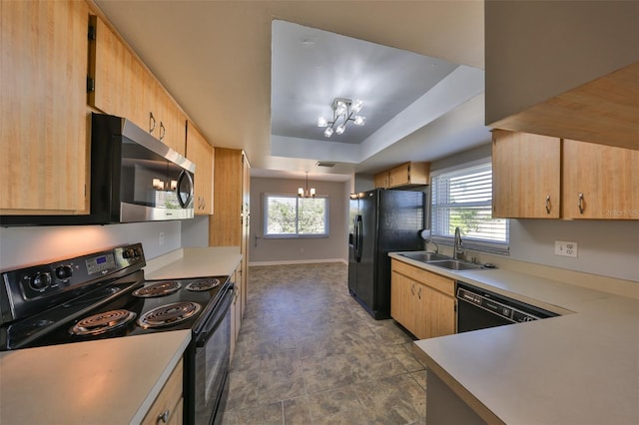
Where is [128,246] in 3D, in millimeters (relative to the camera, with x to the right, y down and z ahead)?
(-1270, 229, 1530)

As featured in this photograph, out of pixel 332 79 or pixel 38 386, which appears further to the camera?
pixel 332 79

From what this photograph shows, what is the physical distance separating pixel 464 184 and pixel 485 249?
0.83m

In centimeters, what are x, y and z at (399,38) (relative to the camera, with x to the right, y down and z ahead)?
(37, -80, 106)

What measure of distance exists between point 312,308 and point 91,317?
8.92 ft

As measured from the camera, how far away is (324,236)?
6.53 metres

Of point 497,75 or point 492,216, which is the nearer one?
point 497,75

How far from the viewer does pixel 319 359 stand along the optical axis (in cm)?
221

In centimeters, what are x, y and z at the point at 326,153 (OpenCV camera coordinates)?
(11, -91, 353)

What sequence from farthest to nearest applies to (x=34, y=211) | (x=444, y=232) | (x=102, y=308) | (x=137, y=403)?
1. (x=444, y=232)
2. (x=102, y=308)
3. (x=34, y=211)
4. (x=137, y=403)

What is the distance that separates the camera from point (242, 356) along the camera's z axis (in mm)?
2232

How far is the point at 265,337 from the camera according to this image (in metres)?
2.59

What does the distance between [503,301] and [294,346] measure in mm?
1919

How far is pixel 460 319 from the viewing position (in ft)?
6.23

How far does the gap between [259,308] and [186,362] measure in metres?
2.59

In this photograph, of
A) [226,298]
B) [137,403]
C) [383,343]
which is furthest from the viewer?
[383,343]

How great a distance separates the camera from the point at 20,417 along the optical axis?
1.71 ft

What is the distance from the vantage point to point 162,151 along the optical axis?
1.23 metres

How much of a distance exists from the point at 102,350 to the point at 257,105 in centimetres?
155

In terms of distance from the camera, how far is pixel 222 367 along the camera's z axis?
150 centimetres

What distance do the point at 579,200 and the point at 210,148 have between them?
310cm

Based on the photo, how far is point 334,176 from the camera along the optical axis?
228 inches

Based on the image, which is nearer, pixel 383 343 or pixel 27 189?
pixel 27 189
